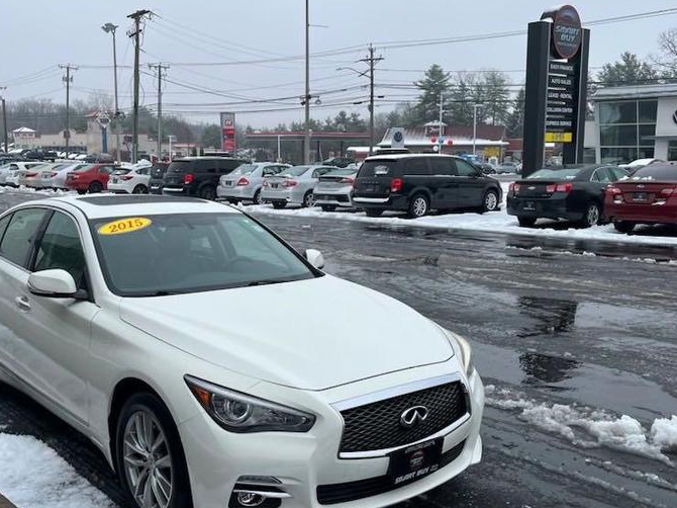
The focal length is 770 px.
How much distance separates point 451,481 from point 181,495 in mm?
1516

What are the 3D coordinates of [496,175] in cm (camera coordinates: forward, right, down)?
(6810, 1374, -684)

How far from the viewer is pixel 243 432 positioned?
10.5 feet

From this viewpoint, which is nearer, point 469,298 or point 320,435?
point 320,435

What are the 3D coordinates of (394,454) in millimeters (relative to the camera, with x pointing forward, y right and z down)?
(3375, 241, 869)

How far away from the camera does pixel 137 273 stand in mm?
4351

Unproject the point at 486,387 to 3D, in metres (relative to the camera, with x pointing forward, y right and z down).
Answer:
(5.85, 1.10, 0.99)

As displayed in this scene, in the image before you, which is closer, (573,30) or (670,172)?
(670,172)

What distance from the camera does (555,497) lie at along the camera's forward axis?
4085 mm

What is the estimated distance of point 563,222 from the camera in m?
20.5

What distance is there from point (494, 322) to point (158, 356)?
5323mm

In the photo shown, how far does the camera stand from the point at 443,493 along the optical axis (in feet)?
13.5

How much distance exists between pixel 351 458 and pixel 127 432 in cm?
115

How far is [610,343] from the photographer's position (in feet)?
24.3

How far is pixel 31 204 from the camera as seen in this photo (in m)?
5.45

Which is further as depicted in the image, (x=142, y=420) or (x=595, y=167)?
(x=595, y=167)

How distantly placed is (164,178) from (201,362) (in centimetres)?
2617

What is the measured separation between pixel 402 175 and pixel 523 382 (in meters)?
15.4

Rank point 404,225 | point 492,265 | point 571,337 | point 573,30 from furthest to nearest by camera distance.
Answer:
point 573,30
point 404,225
point 492,265
point 571,337

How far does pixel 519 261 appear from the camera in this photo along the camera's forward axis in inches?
510

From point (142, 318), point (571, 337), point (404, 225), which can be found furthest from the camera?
point (404, 225)

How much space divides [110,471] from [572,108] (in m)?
23.3

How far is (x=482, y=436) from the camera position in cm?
490
